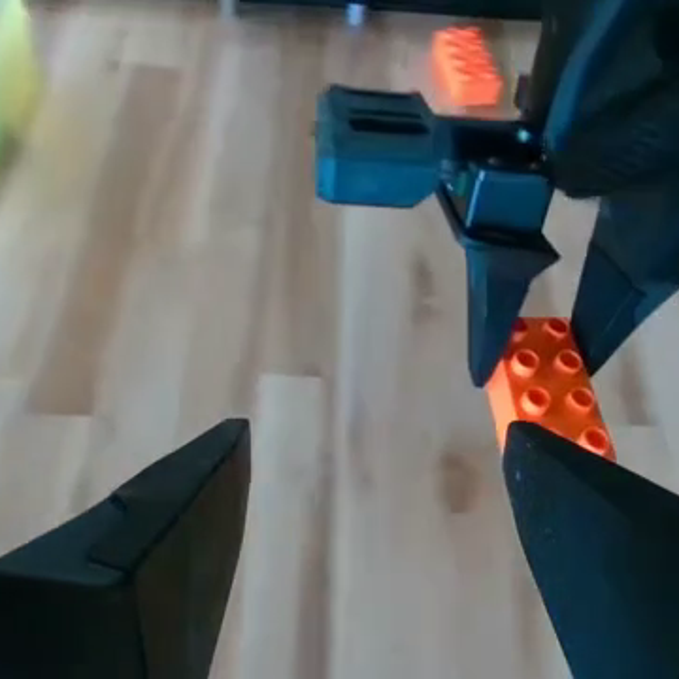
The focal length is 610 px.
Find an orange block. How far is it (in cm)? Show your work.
Location: (466, 72)
Edges: (437, 79), (492, 57)
Span in the image = sqrt((492 - 437)**2 + (79 - 57)**2) = 59 px
Physical span ~ 4.2 cm
Distance = focal length * physical span / span in the image = 610 * 4.2 / 59 = 43.4 cm
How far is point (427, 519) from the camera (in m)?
0.309
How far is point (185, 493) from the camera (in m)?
0.075
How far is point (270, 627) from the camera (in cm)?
28.1
